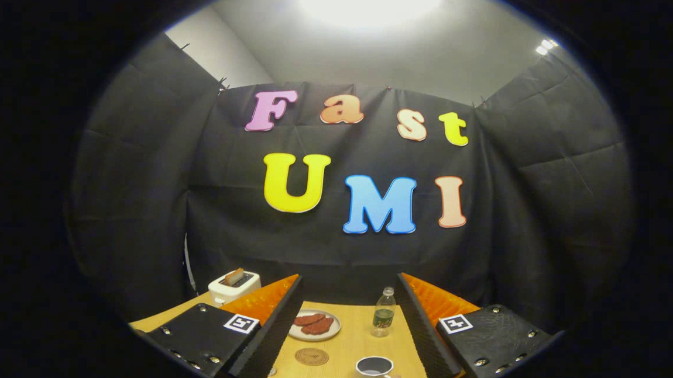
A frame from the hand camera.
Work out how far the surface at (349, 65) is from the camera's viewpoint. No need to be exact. roughly 178cm
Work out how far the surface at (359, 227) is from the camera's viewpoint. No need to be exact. roughly 80cm
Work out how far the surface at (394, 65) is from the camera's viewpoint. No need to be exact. roughly 166cm
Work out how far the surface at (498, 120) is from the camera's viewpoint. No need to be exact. roughly 69cm
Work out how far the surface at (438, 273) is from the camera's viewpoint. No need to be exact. roughly 73cm
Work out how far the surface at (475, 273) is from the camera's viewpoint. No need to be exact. roughly 70cm
